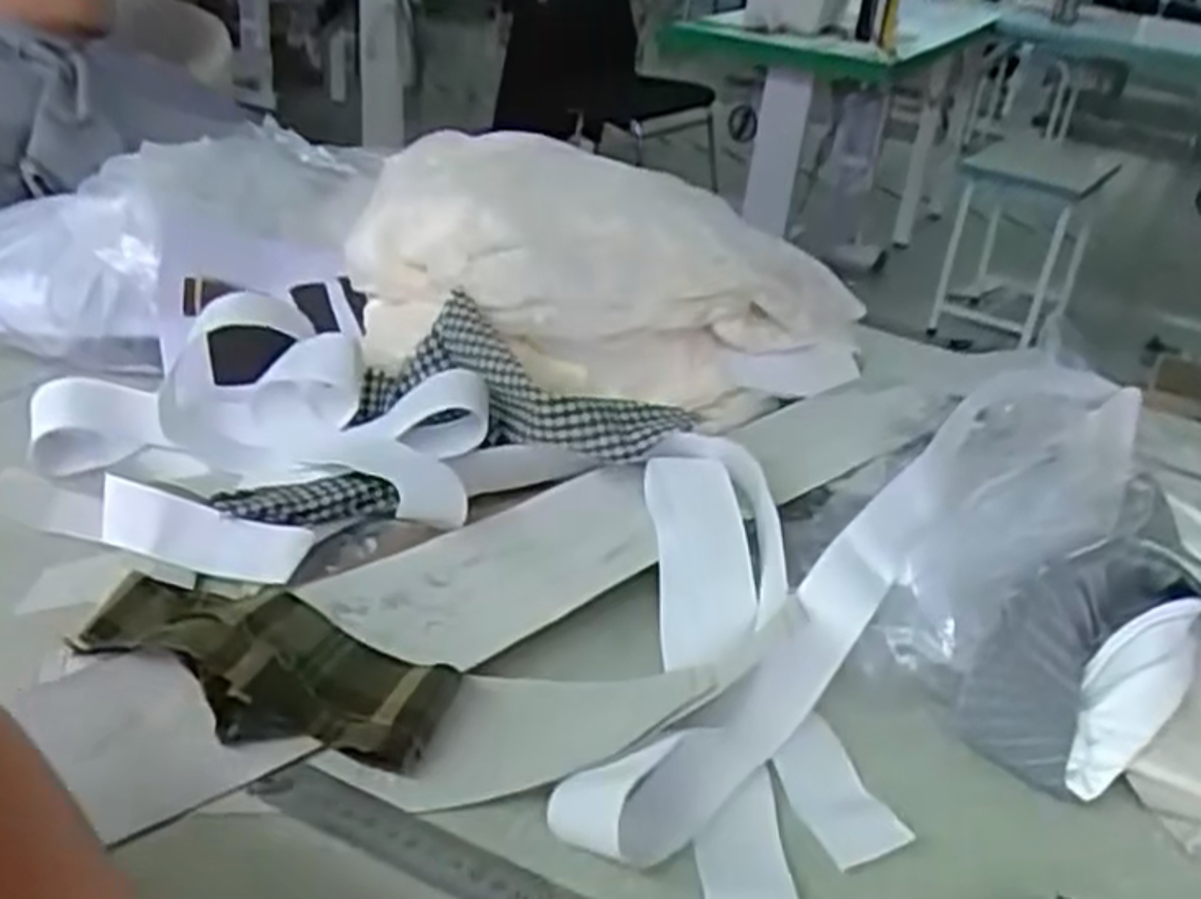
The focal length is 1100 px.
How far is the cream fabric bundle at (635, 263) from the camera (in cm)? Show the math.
Opposite edges: (349, 233), (857, 321)
Actual size ≈ 35.7 cm
Size in the image = √((857 - 349)² + (321 - 233)²) = 516 px
Depth = focal length × actual size / size in the image = 1100 × 35.7 / 516 = 76.1 cm
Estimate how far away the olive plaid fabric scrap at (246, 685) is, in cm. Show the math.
Opposite edges: (109, 595), (422, 747)
Actual size ≈ 15.7 cm
Size in the image = √((422 - 109)² + (747 - 595)²) = 348 px
Depth = focal length × actual size / size in the image = 1100 × 15.7 / 348 = 49.6 cm
